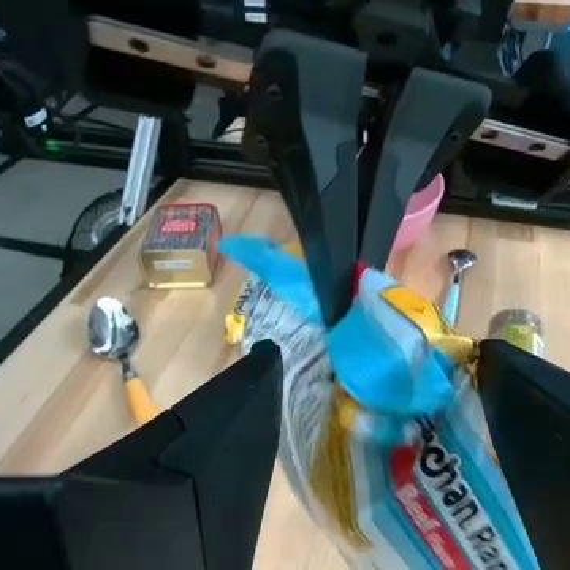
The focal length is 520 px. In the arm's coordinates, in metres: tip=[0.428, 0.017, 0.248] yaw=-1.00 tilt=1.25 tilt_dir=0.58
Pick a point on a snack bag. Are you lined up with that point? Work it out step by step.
Snack bag: pixel (395, 474)
Where the gripper would land if lowered vertically: (394, 370)
Offset right in the picture ≈ -0.001 m
Offset up in the picture ≈ -0.012 m
Picture right, in the arm's axes = (cos(yaw), sin(yaw)) = (cos(-1.00), sin(-1.00)) = (0.540, -0.841)
Picture up, in the arm's axes = (-sin(yaw), cos(yaw)) = (0.841, 0.540)
Move = offset right * picture right + offset up * picture up = -0.001 * (0.540, -0.841) + (-0.012) * (0.841, 0.540) = (-0.011, -0.006) m
Goal = tip + move = (0.428, 0.017) + (-0.011, -0.006) = (0.417, 0.011) m
Length of the move = sqrt((-0.011)^2 + (-0.006)^2) = 0.013 m
Lined up (within 0.02 m)? 0.013 < 0.02, so yes
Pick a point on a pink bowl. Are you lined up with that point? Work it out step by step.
Pink bowl: pixel (418, 224)
Where the gripper would land if lowered vertically: (394, 370)
Offset right in the picture ≈ 0.051 m
Offset up in the picture ≈ 0.353 m
Picture right, in the arm's axes = (cos(yaw), sin(yaw)) = (cos(-1.00), sin(-1.00)) = (0.540, -0.841)
Picture up, in the arm's axes = (-sin(yaw), cos(yaw)) = (0.841, 0.540)
Move = offset right * picture right + offset up * picture up = 0.051 * (0.540, -0.841) + 0.353 * (0.841, 0.540) = (0.324, 0.148) m
Goal = tip + move = (0.428, 0.017) + (0.324, 0.148) = (0.752, 0.165) m
Length of the move = sqrt(0.324^2 + 0.148^2) = 0.356 m
Lined up (within 0.02 m)? 0.356 >= 0.02, so no
